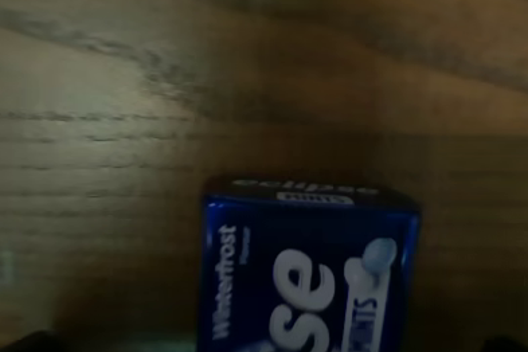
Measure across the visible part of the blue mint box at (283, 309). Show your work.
Physical size: about 3.6 cm
Edge pixels: (199, 305), (405, 316)
Apparent size = sqrt((405 - 199)^2 + (316 - 305)^2) = 206 px
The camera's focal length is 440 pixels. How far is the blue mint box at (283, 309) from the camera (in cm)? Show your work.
Distance from the camera = focal length * physical size / apparent size = 440 * 3.6 / 206 = 7.7 cm
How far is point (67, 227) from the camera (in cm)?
9.7
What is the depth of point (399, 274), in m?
0.076
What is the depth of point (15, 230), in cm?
9.7
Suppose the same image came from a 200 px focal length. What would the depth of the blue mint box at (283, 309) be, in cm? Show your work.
Distance from the camera = focal length * physical size / apparent size = 200 * 3.6 / 206 = 3.5 cm
